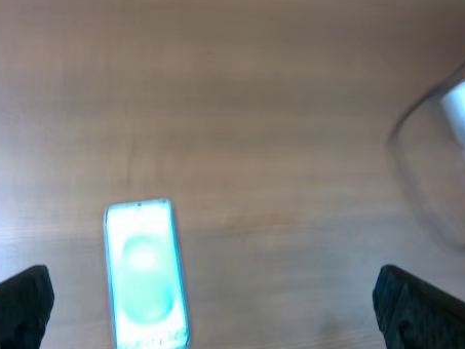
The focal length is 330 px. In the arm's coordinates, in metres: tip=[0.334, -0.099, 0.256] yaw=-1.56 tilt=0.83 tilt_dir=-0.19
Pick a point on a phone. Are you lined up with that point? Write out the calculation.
Phone: pixel (144, 260)
Where the gripper would land if lowered vertically: (156, 286)
Offset right in the image ≈ -0.015 m
Offset up in the image ≈ 0.025 m
Image right, in the arm's axes = (cos(yaw), sin(yaw)) = (cos(-1.56), sin(-1.56)) = (0.011, -1.000)
Image up, in the arm's axes = (-sin(yaw), cos(yaw)) = (1.000, 0.011)
Move = offset right × image right + offset up × image up = -0.015 × (0.011, -1.000) + 0.025 × (1.000, 0.011) = (0.025, 0.015) m
New position = tip + move = (0.334, -0.099) + (0.025, 0.015) = (0.359, -0.084) m
Distance to move = √(0.025² + 0.015²) = 0.029 m
Lined up (within 0.02 m)? 0.029 ≥ 0.02, so no
